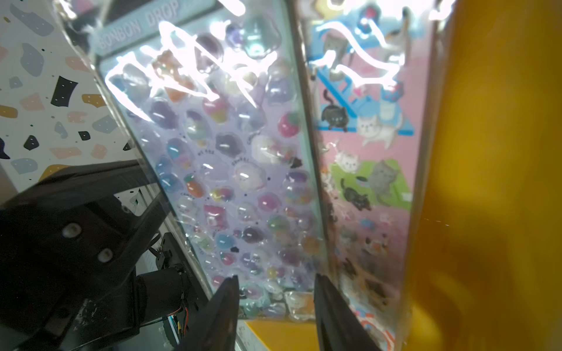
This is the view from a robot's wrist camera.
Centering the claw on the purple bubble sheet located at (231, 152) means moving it twenty-one millimetres to the left and fifty-six millimetres up.
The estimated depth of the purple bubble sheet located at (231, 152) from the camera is eighty-nine millimetres.
